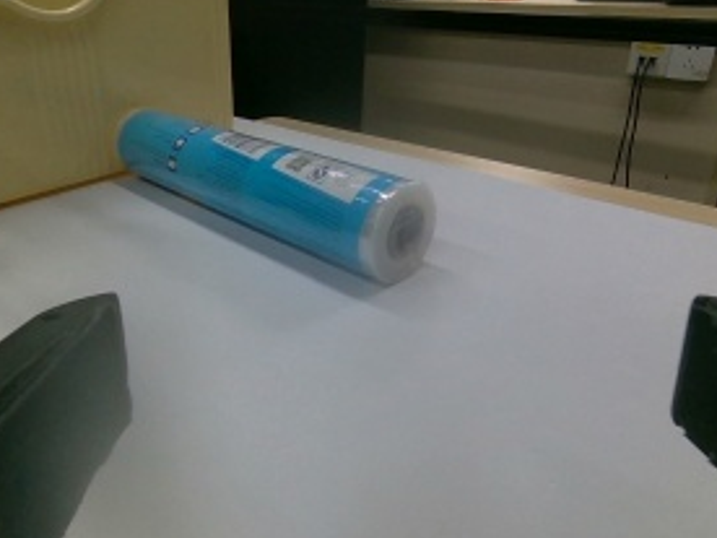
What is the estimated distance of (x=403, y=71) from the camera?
1615 millimetres

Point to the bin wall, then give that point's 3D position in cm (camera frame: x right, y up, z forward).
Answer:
[58,92], at (-23.6, 13.9, 43.9)

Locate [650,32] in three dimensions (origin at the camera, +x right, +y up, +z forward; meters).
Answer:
(0.631, 0.511, 1.231)

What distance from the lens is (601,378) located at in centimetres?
25.2

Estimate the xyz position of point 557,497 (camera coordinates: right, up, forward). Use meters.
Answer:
(0.069, -0.080, 0.196)

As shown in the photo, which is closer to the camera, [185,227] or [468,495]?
[468,495]

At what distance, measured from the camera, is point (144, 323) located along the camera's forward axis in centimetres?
29.7

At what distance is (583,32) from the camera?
1.31 meters

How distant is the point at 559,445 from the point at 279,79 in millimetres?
1067

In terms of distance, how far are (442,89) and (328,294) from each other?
1376 millimetres

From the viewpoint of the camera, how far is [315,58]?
1200 millimetres

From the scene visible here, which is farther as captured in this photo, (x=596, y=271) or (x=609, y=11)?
(x=609, y=11)

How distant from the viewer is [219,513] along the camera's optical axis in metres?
0.19

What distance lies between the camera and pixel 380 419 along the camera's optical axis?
23.1cm

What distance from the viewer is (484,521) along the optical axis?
0.19 meters

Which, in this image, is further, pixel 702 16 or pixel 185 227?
pixel 702 16

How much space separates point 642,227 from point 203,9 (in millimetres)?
410

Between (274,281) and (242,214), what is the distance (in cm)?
6.9
